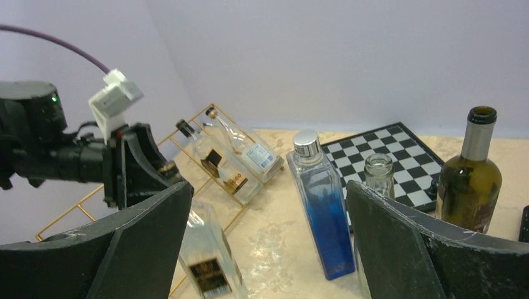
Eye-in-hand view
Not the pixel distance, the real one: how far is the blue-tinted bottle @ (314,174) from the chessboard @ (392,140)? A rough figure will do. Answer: 48 centimeters
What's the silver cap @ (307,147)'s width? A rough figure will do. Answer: 3 centimeters
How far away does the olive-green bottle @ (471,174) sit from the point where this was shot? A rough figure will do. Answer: 36 centimeters
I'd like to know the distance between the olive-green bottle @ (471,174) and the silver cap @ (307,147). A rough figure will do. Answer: 23 centimeters
